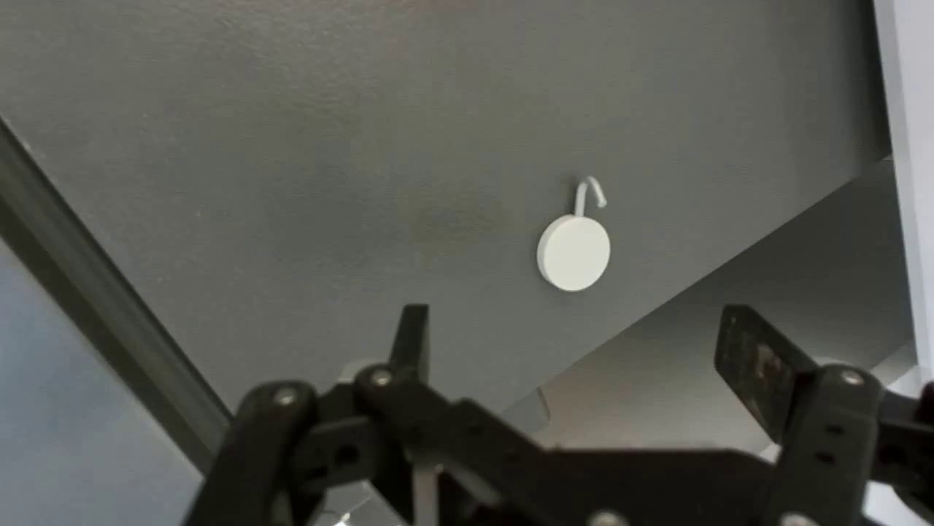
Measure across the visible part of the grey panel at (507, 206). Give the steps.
True span ≈ 32.7 cm
Edge pixels: (72, 206), (809, 206)
Span in pixels = 809 - 72 = 737 px
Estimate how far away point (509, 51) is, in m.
0.21
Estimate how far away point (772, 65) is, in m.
0.25
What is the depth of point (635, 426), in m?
0.30
